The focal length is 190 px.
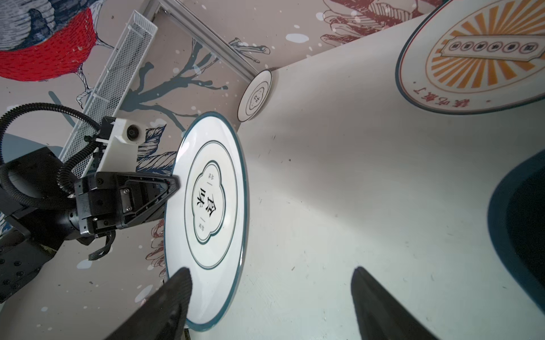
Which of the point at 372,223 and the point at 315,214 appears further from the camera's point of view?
the point at 315,214

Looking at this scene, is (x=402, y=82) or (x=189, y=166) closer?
(x=189, y=166)

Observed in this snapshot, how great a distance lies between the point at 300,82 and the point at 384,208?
35.0cm

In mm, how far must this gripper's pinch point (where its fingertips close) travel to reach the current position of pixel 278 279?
257

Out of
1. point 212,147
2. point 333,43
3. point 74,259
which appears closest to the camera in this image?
point 212,147

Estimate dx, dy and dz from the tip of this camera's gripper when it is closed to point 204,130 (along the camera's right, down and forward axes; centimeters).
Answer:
(-6.8, -8.5, 10.2)

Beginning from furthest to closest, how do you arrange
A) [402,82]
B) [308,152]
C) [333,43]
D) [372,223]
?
[333,43], [308,152], [402,82], [372,223]

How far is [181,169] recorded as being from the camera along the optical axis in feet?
0.786

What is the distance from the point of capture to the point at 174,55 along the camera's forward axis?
588 millimetres

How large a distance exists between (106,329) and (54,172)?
2.183 feet

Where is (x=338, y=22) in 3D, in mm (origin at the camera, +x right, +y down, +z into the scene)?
(135, -275, 386)

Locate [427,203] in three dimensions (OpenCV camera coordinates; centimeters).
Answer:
(16.9, 3.7, 20.7)

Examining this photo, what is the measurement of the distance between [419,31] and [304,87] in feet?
0.755

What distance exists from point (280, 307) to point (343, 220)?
16.1cm

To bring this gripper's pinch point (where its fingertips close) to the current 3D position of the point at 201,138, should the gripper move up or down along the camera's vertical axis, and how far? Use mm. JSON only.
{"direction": "up", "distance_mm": 79}

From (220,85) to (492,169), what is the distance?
690 millimetres

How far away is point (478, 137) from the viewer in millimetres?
195

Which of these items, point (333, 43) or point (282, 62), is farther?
point (282, 62)

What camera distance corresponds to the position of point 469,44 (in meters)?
0.226

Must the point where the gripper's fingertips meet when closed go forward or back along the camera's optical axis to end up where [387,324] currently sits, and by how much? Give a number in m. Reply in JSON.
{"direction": "back", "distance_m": 0.029}

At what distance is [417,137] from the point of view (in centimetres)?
23.7

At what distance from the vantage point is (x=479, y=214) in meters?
0.176

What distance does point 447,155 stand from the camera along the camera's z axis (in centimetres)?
20.9

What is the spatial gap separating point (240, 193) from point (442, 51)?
12.17 inches

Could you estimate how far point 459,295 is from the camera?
168 millimetres

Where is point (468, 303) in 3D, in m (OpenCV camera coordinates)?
(0.168, 0.109, 0.162)

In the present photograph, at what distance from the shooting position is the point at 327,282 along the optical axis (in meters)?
0.257
